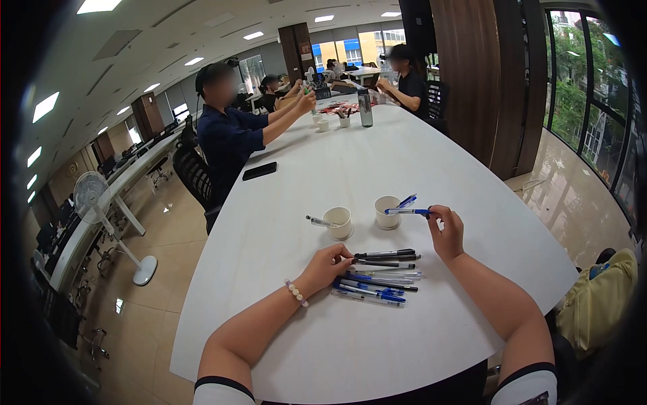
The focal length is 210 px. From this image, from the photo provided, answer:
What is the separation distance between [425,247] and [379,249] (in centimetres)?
10.6

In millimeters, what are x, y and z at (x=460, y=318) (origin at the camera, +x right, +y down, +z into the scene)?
(226, 232, 262)

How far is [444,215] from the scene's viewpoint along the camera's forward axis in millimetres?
333

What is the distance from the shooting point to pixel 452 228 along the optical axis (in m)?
0.328

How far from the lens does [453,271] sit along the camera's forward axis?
33.0 cm

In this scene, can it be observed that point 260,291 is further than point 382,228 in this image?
No

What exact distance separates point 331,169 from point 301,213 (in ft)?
0.791

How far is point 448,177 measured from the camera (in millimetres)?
563

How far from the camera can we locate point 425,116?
1.563 meters

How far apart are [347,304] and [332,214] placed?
0.745 feet

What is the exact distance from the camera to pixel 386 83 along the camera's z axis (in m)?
1.334

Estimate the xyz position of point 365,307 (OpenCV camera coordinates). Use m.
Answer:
(0.058, 0.220, 0.333)

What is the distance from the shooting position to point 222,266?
1.440 ft

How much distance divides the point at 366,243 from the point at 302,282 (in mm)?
182

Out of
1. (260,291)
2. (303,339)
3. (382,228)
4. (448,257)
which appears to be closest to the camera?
(303,339)

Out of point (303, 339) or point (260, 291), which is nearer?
point (303, 339)

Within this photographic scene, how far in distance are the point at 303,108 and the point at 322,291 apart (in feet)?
2.787

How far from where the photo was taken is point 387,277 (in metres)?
0.374

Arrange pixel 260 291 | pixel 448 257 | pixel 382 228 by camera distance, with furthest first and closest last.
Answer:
pixel 382 228 → pixel 260 291 → pixel 448 257

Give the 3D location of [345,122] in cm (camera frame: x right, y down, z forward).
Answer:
(6.8, -36.7, 112.6)

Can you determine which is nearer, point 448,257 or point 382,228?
point 448,257

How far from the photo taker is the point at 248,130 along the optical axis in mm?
887

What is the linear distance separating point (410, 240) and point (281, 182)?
0.497m
